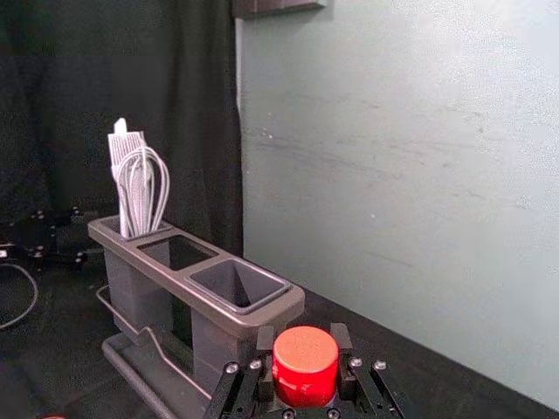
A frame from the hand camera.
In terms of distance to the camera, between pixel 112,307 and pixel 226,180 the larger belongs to pixel 226,180.
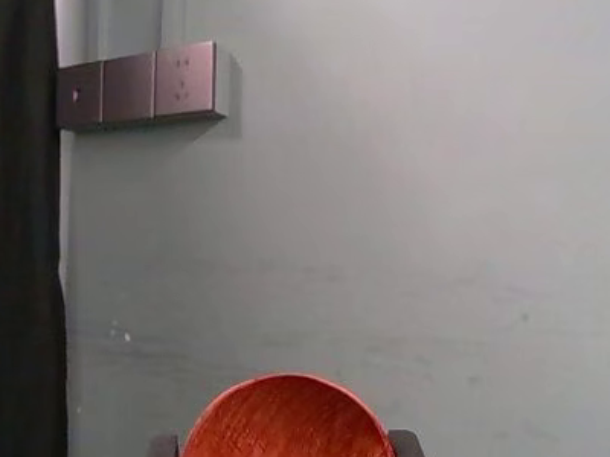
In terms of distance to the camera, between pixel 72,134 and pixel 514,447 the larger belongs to pixel 72,134.
